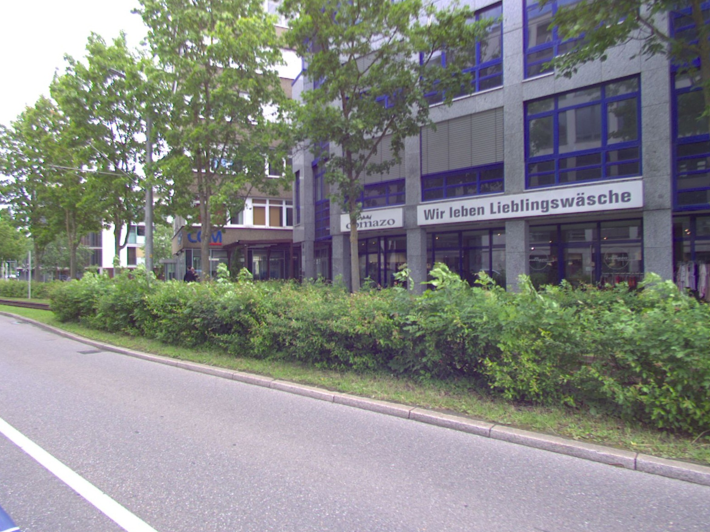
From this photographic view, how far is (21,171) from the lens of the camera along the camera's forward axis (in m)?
31.3

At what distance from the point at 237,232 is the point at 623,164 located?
21677 millimetres

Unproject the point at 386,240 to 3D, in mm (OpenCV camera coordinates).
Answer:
(1447, -1144, 21152)

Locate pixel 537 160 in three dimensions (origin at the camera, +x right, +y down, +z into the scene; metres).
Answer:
(5.68, -3.19, 14.51)

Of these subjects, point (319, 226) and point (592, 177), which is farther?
point (319, 226)

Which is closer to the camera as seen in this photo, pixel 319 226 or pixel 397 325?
pixel 397 325

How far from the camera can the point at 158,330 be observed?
31.6 feet

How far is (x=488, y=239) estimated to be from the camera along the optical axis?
17961mm

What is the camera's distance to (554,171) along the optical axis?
14.2 metres

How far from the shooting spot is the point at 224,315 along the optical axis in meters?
7.93

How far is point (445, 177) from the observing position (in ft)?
54.0

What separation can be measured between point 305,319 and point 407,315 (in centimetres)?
166

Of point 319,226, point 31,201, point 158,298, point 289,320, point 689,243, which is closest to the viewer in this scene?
point 289,320

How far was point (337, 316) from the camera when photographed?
6.63 m

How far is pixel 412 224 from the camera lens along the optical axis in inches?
674

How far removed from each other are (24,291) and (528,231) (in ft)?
106

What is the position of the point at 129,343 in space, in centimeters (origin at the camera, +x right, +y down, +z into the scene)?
(-493, 165, 974)

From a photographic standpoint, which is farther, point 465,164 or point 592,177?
point 465,164

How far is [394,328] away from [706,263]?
12.5 m

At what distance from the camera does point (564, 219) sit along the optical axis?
15.4 meters

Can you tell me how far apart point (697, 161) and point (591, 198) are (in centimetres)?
260

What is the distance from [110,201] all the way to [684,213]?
24394 mm

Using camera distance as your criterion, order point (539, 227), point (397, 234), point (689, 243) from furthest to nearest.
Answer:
point (397, 234) > point (539, 227) > point (689, 243)
